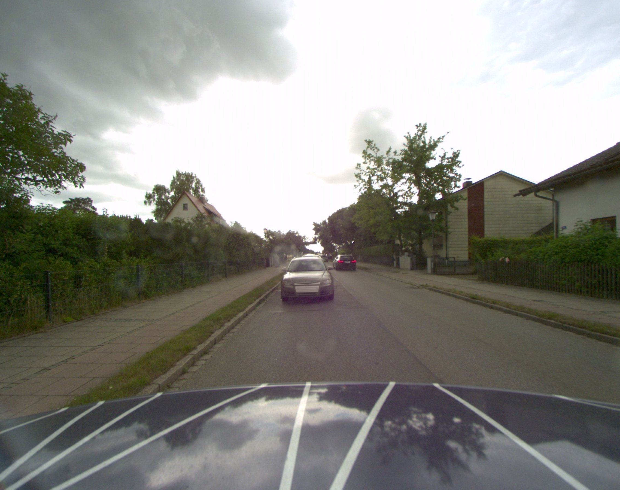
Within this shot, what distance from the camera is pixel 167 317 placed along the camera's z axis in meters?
6.21

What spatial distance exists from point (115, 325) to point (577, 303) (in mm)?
11885

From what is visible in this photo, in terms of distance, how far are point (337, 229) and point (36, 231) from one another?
4810 centimetres

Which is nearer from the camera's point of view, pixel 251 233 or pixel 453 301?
pixel 453 301

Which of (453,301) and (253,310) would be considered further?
(453,301)

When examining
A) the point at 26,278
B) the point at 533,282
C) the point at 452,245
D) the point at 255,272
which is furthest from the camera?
the point at 452,245

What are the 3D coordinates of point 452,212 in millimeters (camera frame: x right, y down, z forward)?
(12065, -2739, 21323)

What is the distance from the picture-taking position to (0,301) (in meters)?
4.75

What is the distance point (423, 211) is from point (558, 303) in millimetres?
18234

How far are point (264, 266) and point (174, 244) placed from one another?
15778 mm

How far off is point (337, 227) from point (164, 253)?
44.5 m

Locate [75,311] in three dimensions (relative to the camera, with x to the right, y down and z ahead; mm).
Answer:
(-5401, 1542, 5612)

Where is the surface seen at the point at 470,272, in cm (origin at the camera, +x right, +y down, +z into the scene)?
(1053, 184, 1624)

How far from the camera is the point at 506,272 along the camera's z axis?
1025cm

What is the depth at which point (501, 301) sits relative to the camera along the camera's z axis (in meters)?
7.69

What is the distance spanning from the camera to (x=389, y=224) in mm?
21183

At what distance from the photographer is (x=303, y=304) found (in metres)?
8.02

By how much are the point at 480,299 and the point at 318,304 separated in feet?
17.2

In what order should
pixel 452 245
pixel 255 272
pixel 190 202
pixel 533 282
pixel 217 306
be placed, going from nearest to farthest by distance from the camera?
pixel 217 306 → pixel 533 282 → pixel 255 272 → pixel 452 245 → pixel 190 202

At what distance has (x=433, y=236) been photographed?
75.3 ft

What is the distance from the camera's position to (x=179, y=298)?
8.71 meters

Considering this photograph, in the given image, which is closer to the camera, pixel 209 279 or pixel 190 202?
pixel 209 279

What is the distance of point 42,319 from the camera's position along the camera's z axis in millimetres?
4614
